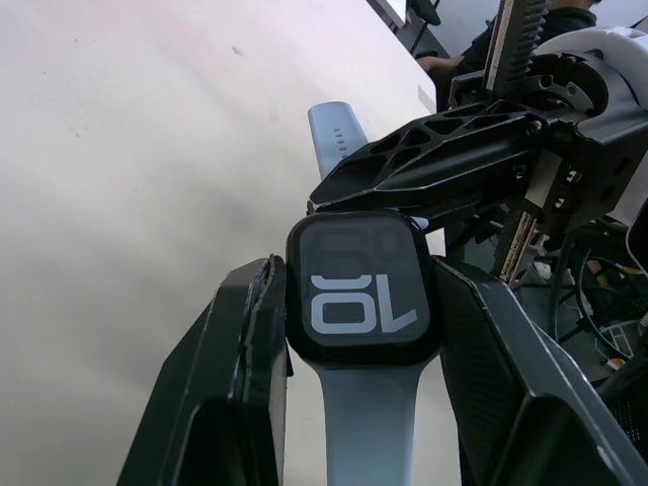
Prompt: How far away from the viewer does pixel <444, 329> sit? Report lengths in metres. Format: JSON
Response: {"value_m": 0.088}

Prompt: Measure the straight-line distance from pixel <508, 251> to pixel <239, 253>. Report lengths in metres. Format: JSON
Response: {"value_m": 0.121}

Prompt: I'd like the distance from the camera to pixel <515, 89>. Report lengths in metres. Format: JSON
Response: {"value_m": 0.139}

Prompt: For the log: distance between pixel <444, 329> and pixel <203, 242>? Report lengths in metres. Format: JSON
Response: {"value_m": 0.129}

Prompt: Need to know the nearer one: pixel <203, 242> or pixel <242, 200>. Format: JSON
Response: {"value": "pixel <203, 242>"}

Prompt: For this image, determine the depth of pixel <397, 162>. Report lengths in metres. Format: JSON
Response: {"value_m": 0.107}

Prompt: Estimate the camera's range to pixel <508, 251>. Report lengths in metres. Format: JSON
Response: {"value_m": 0.152}

